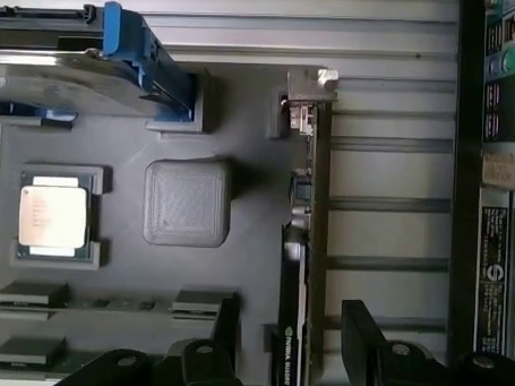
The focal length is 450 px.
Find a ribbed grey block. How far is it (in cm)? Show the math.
Position in the image: (186, 191)
Edges: (186, 245), (188, 160)
Size in pixels = sqrt((188 - 186)^2 + (245 - 160)^2) = 85 px
Physical size ≈ 2.9 cm
Distance from the camera = focal length * physical size / size in pixels = 450 * 2.9 / 85 = 15.4 cm
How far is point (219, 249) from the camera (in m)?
0.29
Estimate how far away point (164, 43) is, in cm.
30.2
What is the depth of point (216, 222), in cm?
15.0
